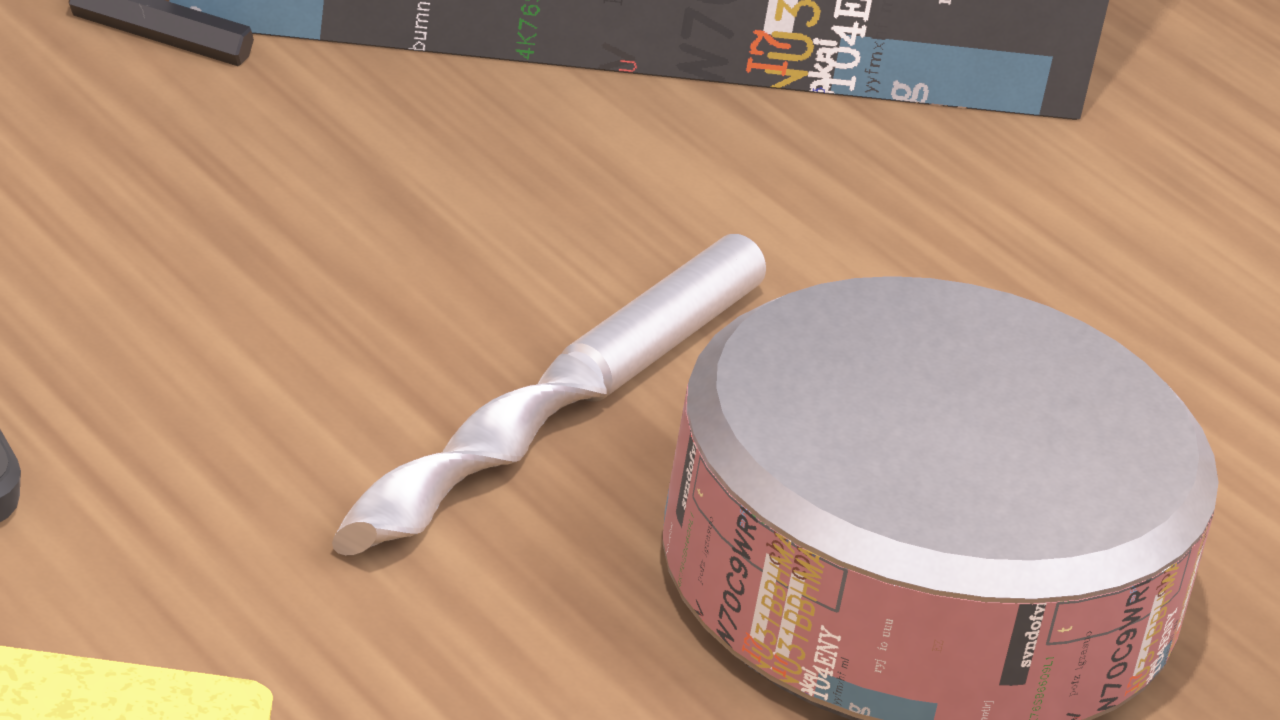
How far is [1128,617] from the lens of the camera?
529 mm

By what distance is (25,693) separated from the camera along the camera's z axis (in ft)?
1.52

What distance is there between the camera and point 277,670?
52.7 centimetres

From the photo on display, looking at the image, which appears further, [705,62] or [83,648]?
[705,62]

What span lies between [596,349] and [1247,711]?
4.93 inches

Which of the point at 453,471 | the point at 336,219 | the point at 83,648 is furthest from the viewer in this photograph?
the point at 336,219

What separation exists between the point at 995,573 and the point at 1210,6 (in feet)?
0.90

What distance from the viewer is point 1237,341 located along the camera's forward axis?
2.115 feet

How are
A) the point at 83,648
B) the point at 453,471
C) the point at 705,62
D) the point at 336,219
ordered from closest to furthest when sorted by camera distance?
1. the point at 83,648
2. the point at 453,471
3. the point at 336,219
4. the point at 705,62

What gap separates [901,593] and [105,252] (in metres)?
0.17

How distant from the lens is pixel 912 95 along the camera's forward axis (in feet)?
2.30

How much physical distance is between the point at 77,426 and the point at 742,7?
181mm

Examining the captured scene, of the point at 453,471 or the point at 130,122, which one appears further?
the point at 130,122

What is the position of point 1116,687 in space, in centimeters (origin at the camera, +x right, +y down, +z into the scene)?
(7.4, 5.1, 53.8)

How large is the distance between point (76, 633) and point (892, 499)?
0.12 m

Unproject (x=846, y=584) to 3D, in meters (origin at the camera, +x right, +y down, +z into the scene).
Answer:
(0.031, 0.033, 0.519)

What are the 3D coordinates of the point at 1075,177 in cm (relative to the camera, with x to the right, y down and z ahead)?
(8.6, -3.6, 68.7)

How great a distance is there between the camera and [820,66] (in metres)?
0.70

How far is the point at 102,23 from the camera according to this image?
682 millimetres

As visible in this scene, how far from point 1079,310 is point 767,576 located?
0.14 metres

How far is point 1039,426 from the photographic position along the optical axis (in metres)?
0.55

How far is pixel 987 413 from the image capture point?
54.9 centimetres
